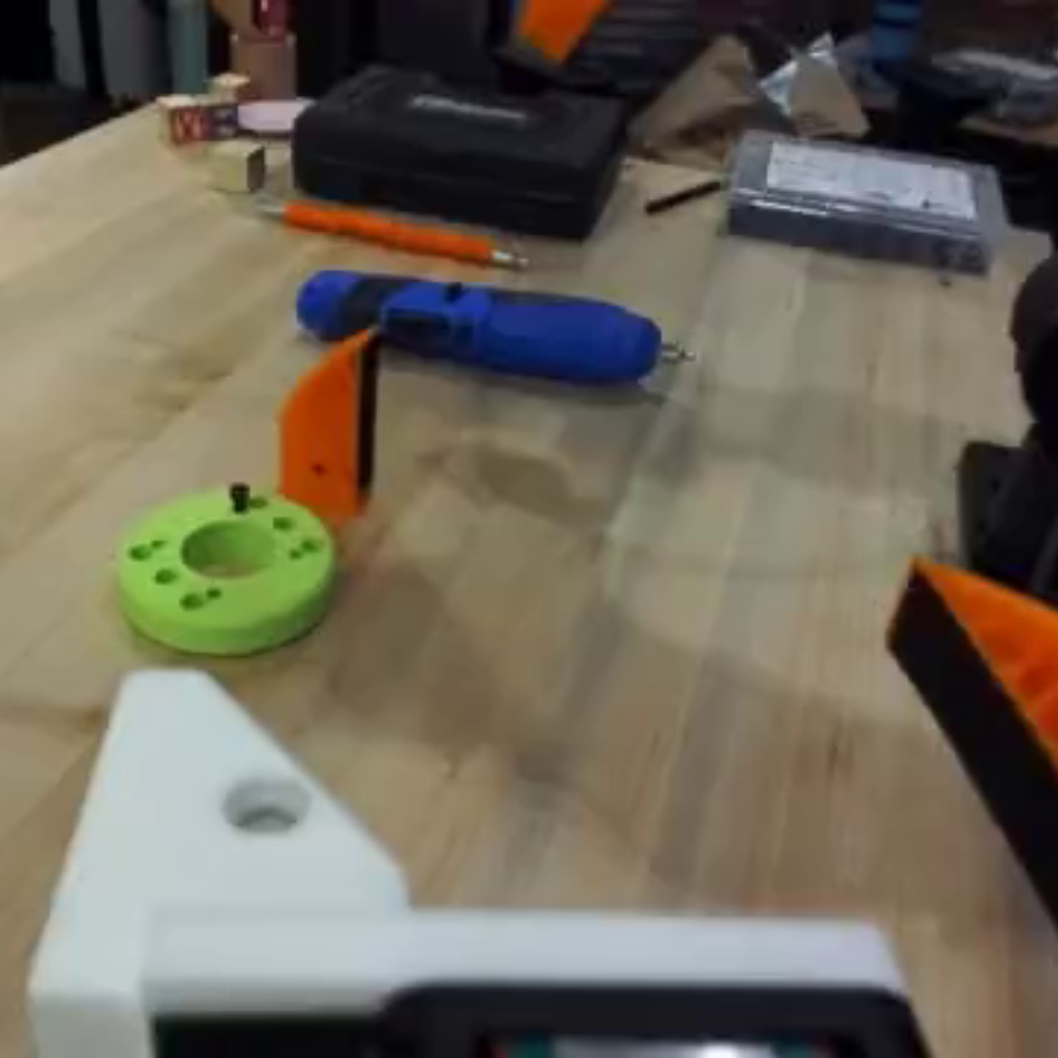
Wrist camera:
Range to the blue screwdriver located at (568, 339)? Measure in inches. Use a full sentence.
In camera coordinates, the blue screwdriver located at (568, 339) has a depth of 22.7 in.
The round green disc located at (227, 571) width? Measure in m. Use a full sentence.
The true width of the round green disc located at (227, 571) is 0.085 m.
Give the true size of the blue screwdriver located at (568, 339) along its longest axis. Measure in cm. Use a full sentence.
Along its longest axis, the blue screwdriver located at (568, 339) measures 23.2 cm.
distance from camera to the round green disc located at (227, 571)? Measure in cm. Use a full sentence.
The round green disc located at (227, 571) lies at roughly 45.2 cm from the camera.
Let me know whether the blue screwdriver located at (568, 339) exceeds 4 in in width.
No.
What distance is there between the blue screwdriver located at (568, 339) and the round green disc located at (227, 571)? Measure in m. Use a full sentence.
The straight-line distance between the blue screwdriver located at (568, 339) and the round green disc located at (227, 571) is 0.239 m.
